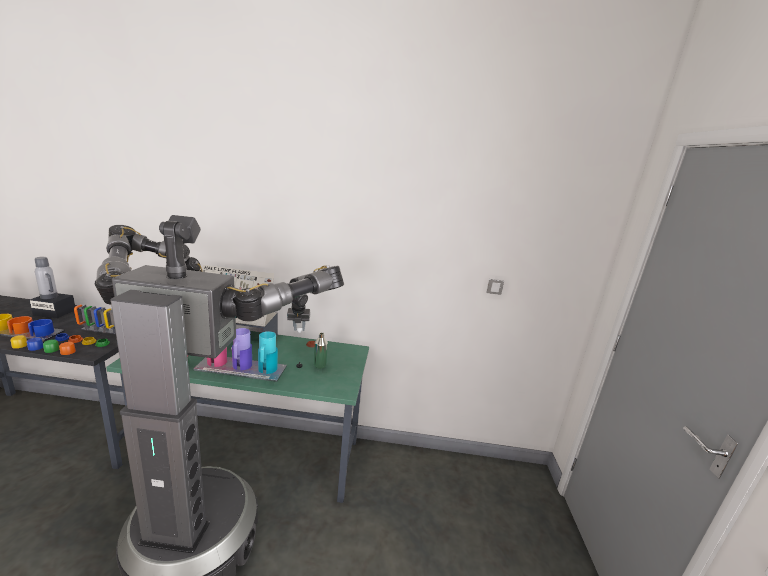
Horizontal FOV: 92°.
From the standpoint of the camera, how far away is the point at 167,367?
1230mm

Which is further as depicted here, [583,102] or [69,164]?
[69,164]

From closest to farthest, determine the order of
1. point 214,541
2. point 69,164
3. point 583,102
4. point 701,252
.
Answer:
point 701,252 → point 214,541 → point 583,102 → point 69,164

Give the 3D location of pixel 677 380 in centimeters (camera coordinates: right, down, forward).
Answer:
(116.8, 36.8, 147.2)

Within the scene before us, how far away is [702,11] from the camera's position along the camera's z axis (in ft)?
5.196

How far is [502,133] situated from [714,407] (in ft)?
4.693

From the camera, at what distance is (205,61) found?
6.082 feet

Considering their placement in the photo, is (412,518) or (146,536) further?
(412,518)

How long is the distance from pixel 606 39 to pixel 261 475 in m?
2.868

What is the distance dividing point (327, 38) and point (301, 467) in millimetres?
2351

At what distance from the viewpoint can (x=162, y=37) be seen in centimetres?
183.4

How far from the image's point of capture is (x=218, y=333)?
1341 mm

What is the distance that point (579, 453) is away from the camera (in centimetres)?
212.6

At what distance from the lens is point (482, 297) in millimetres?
2143

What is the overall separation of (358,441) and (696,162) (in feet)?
7.689

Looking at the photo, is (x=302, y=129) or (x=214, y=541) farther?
(x=302, y=129)

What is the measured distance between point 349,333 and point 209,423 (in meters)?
1.188

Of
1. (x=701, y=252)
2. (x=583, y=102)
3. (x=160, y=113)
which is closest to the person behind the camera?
(x=701, y=252)

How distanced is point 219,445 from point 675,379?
245.7 cm

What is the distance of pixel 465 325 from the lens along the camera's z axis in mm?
2209

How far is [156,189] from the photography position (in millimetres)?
2089

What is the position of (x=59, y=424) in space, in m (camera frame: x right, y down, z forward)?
(-2.083, 0.876, 2.375)

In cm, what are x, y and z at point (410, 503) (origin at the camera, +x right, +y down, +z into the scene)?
(15.0, 122.0, 209.5)
